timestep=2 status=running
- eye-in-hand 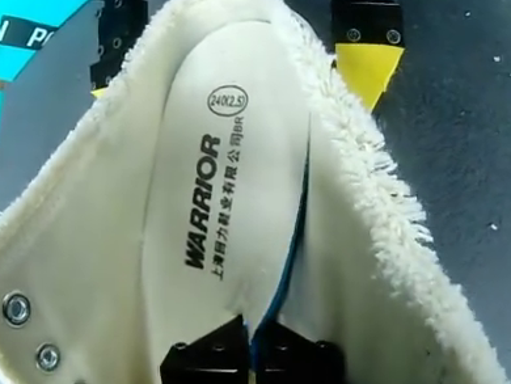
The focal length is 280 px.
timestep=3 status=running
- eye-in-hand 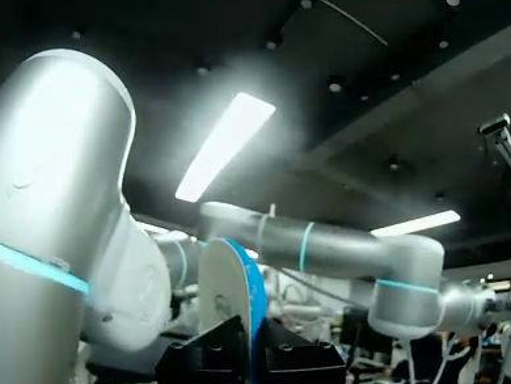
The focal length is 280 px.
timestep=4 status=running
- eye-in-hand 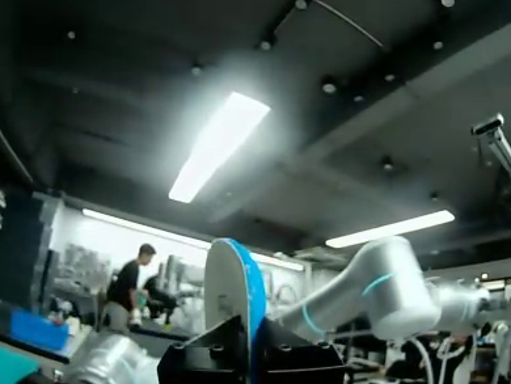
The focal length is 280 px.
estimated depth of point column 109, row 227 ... 4.287 meters.
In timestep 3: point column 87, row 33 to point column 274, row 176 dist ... 2.580 meters.
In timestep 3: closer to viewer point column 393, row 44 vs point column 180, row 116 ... Point column 393, row 44.
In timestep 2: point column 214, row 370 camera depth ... 0.067 meters.
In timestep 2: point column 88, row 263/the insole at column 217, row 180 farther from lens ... The insole at column 217, row 180.
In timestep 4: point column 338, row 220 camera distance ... 4.198 meters.
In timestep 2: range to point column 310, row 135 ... 0.083 meters.
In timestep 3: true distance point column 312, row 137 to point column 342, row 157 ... 0.435 meters.
